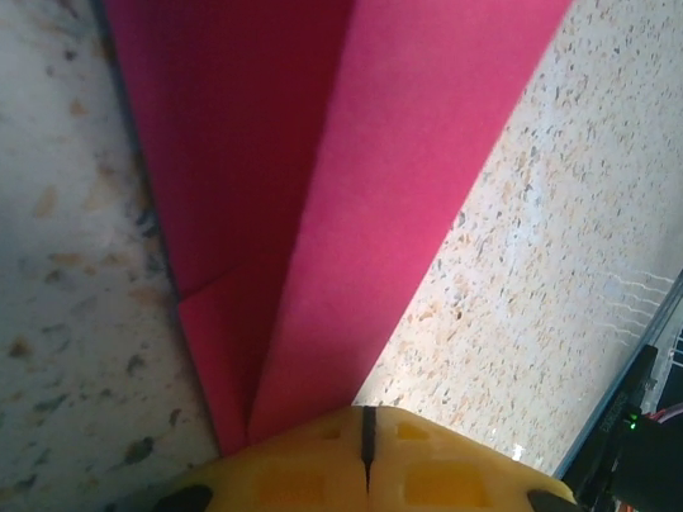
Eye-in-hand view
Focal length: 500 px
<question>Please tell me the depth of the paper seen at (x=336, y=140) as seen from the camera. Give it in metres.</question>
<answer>Close to 0.049 metres.</answer>
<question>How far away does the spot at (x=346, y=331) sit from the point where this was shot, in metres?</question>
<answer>The depth is 0.072 metres.</answer>
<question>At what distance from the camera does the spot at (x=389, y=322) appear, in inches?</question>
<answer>Approximately 3.1 inches.</answer>
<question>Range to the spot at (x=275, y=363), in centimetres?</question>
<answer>Looks like 6.4 centimetres.</answer>
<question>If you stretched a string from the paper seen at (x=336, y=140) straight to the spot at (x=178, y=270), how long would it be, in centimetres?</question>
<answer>It's about 2.3 centimetres.</answer>
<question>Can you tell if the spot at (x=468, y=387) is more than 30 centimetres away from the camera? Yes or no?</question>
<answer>no</answer>
